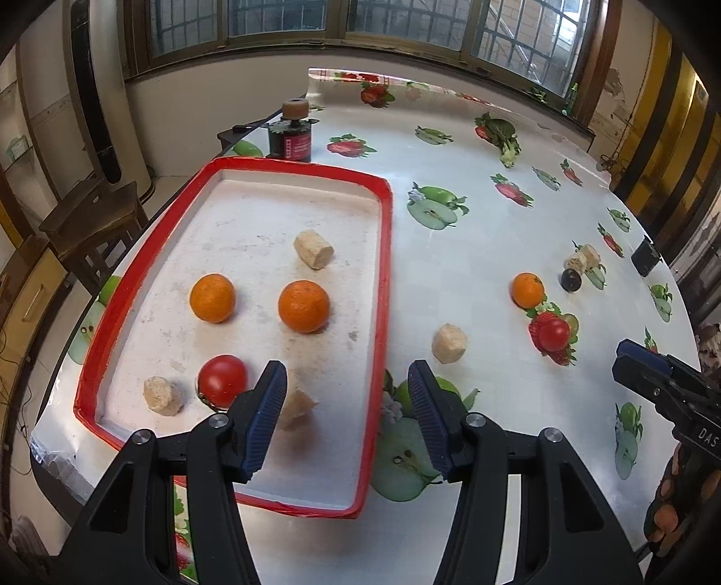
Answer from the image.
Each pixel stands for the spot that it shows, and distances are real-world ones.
Compute the norm of the vector from pixel (477, 246) to pixel (560, 229). No need to be exact.
205 mm

How much distance separates the camera from pixel (288, 111)? No need to be exact.
277 mm

What is the true 3D distance from pixel (459, 298) to pixel (422, 242)? No need to be exact.
71 mm

checking depth order, pixel (560, 229) or pixel (477, 246) nearer the camera?
pixel (477, 246)

Which is the far one, pixel (470, 251) or pixel (459, 298)?
pixel (470, 251)

What is the depth value of pixel (516, 336)? No need to be exact.
214 mm

Camera-to-pixel (422, 242) range? No need to be exact.
270 mm

